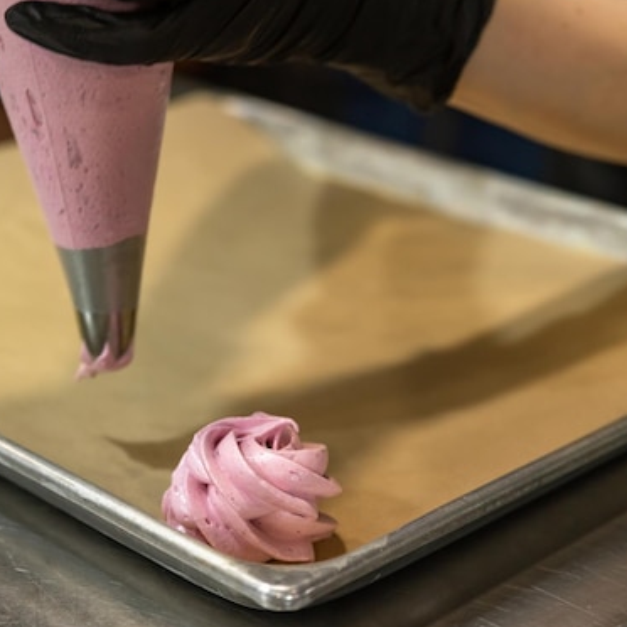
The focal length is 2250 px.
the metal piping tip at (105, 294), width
The metal piping tip at (105, 294): about 1.0 inches.
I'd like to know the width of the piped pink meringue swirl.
Something like 2.2 inches.
